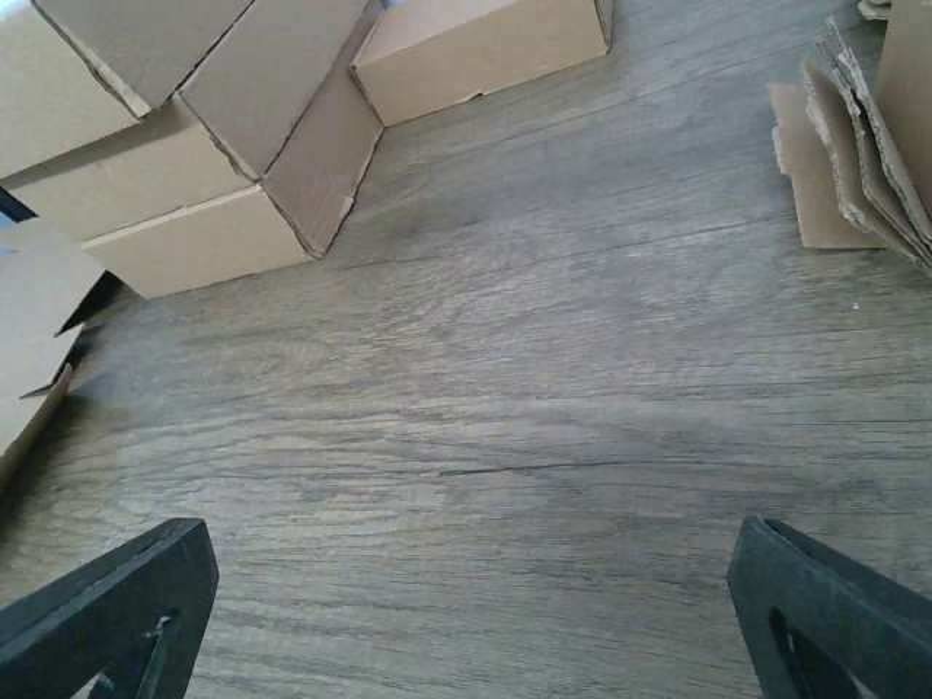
Q1. Does the part of the top box at (89, 64) lie within pixel columns 0 to width / 2?
A) yes
B) no
A1. A

Q2. A hand reaching in from which edge of the photo is less likely to knock the top box at (89, 64), left or right?
A) right
B) left
A2. A

